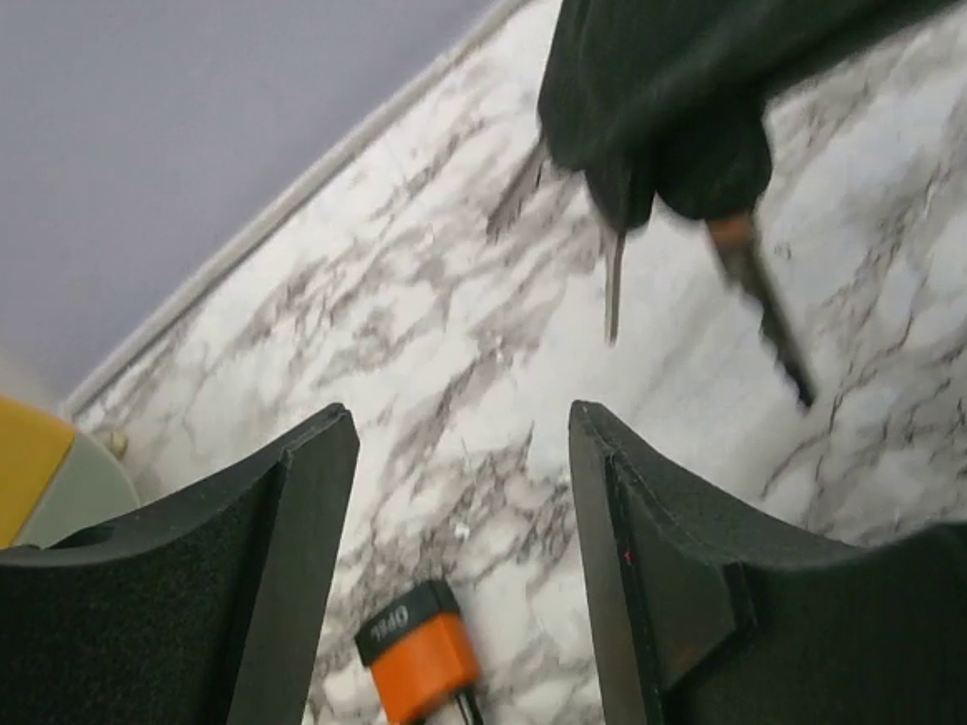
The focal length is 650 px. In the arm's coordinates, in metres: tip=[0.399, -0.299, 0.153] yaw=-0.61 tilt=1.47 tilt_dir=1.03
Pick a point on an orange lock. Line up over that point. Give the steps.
Orange lock: at (413, 646)
Going straight down, the gripper lands at: (662, 545)
Offset right in the picture: about -0.102 m
Offset up in the picture: about -0.029 m
Picture right, in the arm's axes = (cos(yaw), sin(yaw)) = (cos(-0.61), sin(-0.61)) = (0.820, -0.573)
Picture up, in the arm's axes = (-sin(yaw), cos(yaw)) = (0.573, 0.820)
Move = offset right * picture right + offset up * picture up = -0.102 * (0.820, -0.573) + (-0.029) * (0.573, 0.820) = (-0.100, 0.035) m
Goal = tip + move = (0.399, -0.299) + (-0.100, 0.035) = (0.299, -0.264) m
Distance to move = sqrt((-0.100)^2 + 0.035^2) = 0.106 m
Lined up already (within 0.02 m)? 0.106 >= 0.02, so no
